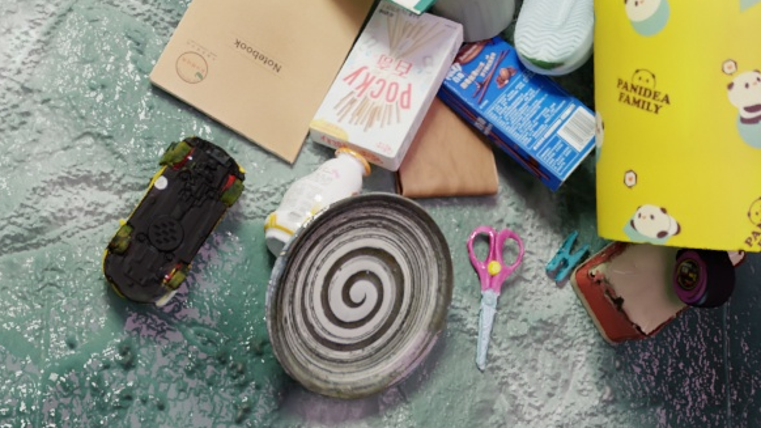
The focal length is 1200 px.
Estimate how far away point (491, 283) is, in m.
1.103
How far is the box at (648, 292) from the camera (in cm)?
117.0
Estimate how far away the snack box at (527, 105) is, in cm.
113.8
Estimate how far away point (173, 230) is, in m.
0.965
